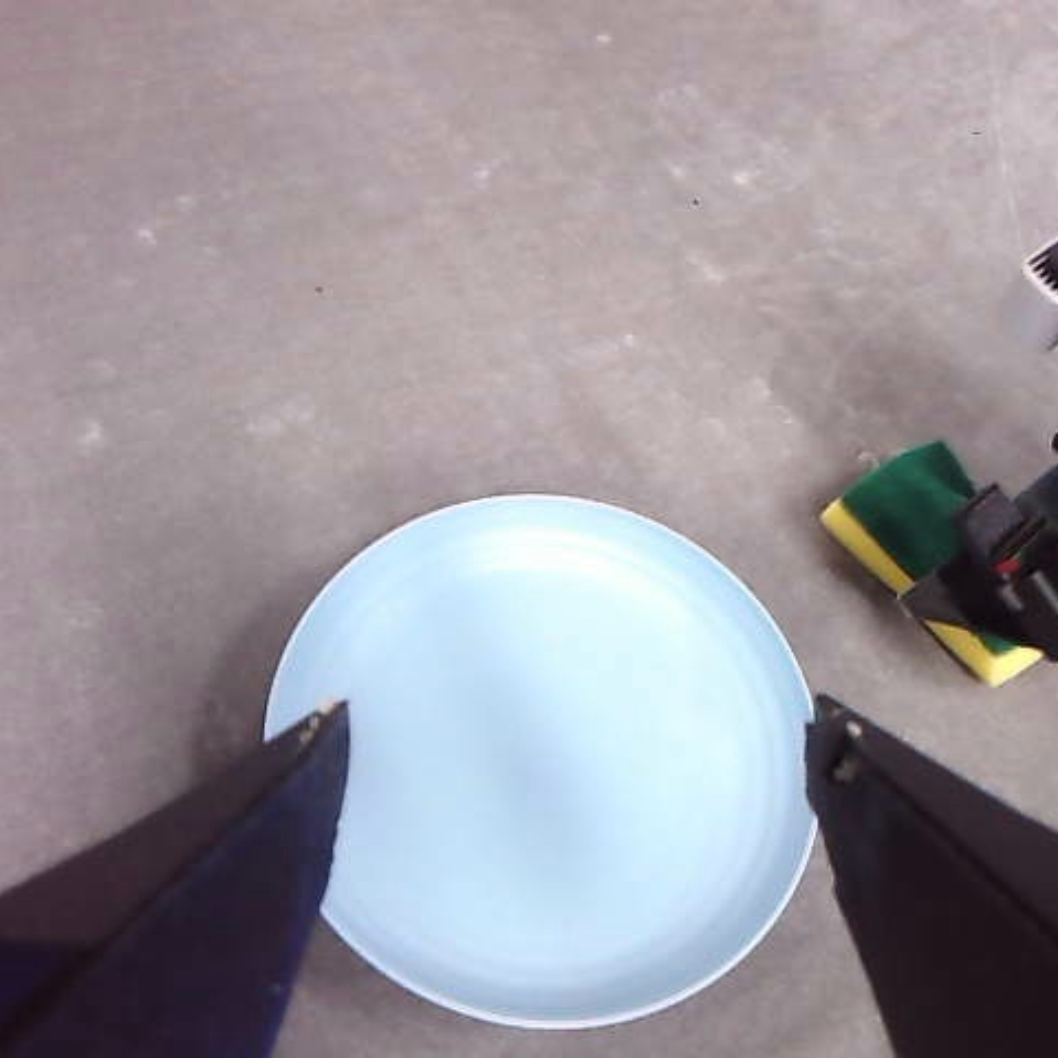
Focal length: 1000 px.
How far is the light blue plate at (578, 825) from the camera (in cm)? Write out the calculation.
Physical size ≈ 20.2 cm
Edges: (468, 503), (634, 1015)
Apparent size = √((634 - 468)² + (1015 - 503)²) = 538 px
Depth = focal length × physical size / apparent size = 1000 × 20.2 / 538 = 37.5 cm
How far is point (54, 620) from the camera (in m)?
0.39
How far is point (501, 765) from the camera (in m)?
0.38
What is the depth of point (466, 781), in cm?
37.4
